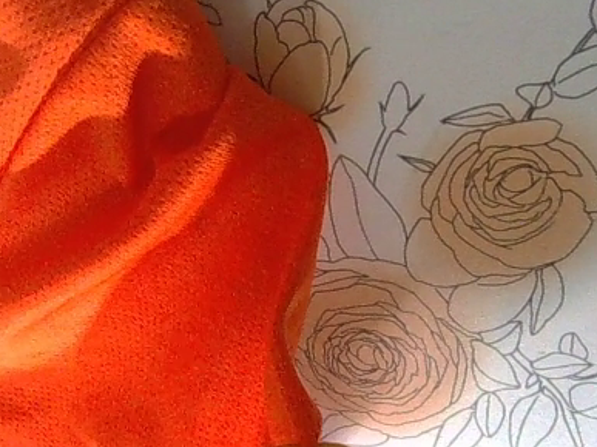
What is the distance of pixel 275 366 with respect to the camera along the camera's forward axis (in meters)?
0.108

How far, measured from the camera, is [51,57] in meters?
0.097

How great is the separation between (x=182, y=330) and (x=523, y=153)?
0.068 m

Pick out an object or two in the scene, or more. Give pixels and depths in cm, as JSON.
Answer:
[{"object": "t-shirt", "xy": [36, 188], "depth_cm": 11.0}, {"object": "counter", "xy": [576, 34], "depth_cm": 8.2}]

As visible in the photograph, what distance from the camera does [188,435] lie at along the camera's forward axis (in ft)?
0.400

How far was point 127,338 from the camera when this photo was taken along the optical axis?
0.391ft

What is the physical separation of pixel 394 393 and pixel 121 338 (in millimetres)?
56

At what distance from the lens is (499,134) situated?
91 millimetres

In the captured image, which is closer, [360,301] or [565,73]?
[565,73]

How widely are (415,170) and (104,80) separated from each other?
52mm

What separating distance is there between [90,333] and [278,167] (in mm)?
56

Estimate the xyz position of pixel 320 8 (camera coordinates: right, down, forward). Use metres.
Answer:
(0.003, -0.032, 0.092)

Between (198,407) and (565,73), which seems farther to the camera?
(198,407)

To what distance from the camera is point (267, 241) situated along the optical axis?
0.103 metres

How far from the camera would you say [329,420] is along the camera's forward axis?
12.8 cm

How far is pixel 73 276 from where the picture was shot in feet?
0.367

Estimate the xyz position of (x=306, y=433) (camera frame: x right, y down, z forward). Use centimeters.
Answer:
(0.1, 3.7, 10.5)
